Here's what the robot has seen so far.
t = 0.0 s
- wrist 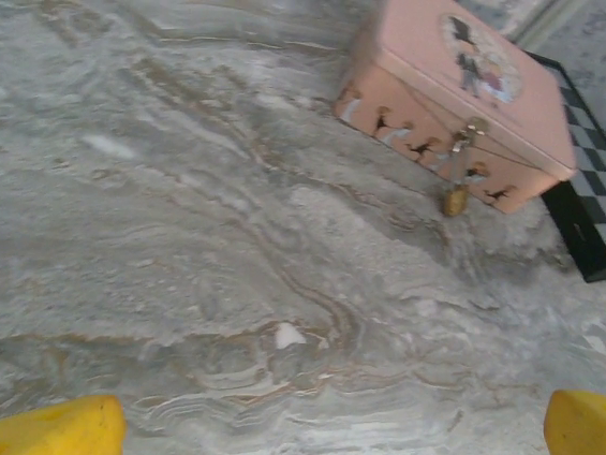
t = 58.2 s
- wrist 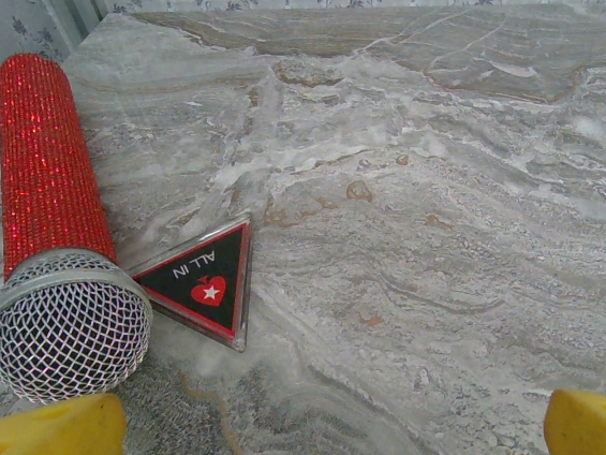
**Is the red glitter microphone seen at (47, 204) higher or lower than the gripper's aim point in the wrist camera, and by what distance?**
Just 1.8 cm up.

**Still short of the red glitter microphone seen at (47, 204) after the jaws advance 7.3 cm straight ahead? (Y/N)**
Y

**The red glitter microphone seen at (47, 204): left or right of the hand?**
That's left.

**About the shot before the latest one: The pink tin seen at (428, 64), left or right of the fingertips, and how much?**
Probably 8.6 cm right.

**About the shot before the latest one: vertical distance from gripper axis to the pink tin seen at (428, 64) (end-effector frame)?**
The pink tin seen at (428, 64) is 6.6 cm up.

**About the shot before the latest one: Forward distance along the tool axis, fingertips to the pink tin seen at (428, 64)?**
Something like 34.4 cm.

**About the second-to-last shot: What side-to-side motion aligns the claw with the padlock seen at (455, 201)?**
12.3 cm right, roughly.

